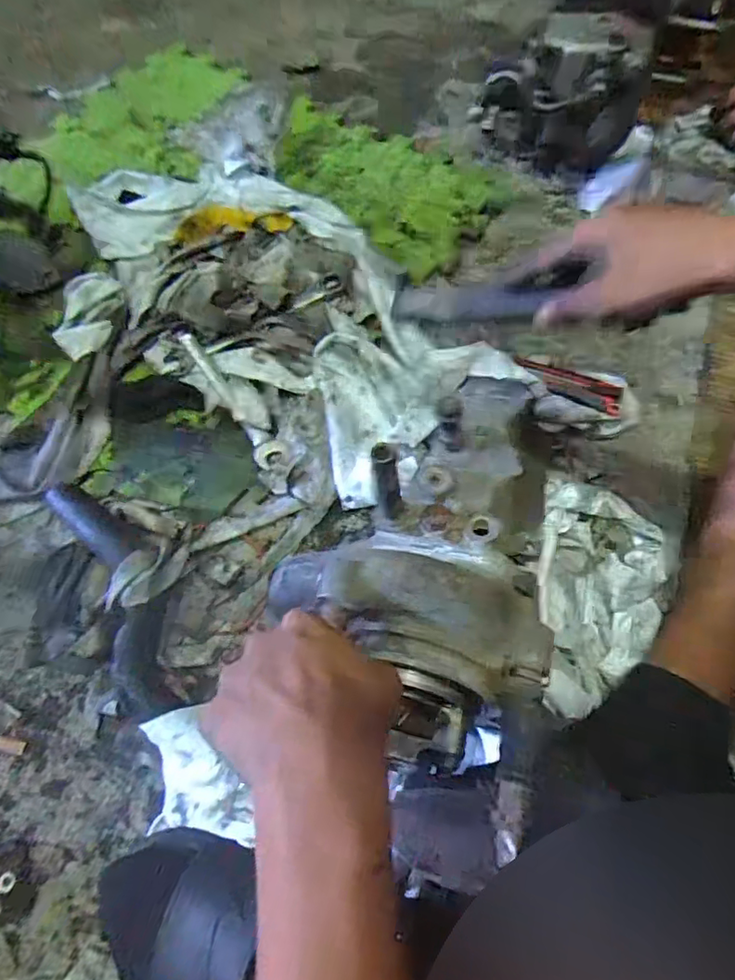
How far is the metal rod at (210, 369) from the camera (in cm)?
59.1
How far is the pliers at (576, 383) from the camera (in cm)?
58.9
